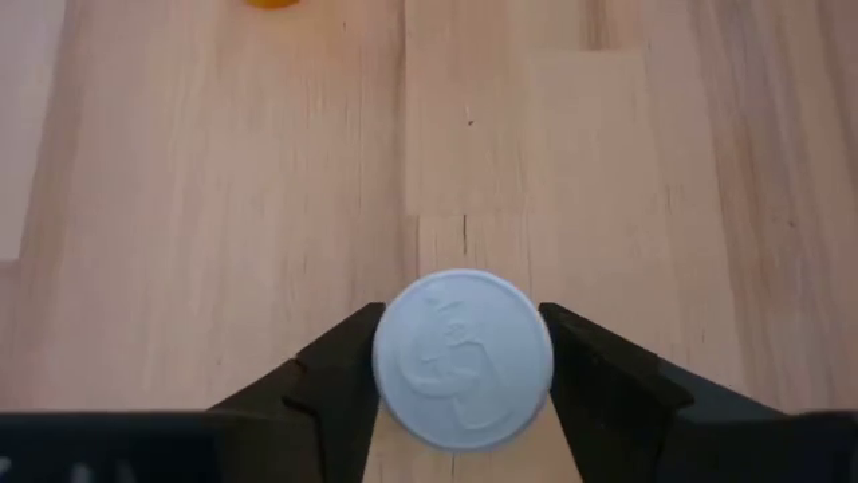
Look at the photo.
Do you know how wide the white cap is? Tell me briefly.
=> Best guess: 3.4 centimetres.
